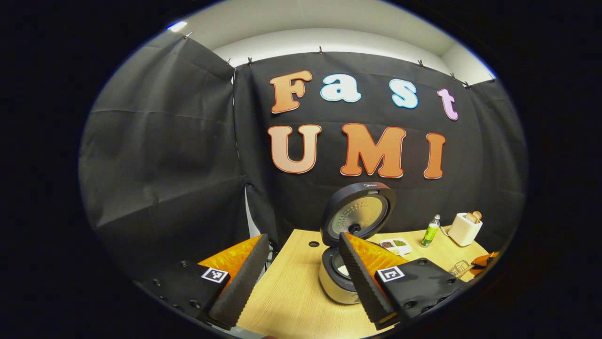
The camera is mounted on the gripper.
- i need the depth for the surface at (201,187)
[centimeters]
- about 61.3 cm
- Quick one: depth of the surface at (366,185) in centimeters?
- about 36.2 cm
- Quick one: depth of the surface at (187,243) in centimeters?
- about 46.3 cm
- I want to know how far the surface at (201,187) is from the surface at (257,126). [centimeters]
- about 56.3 cm
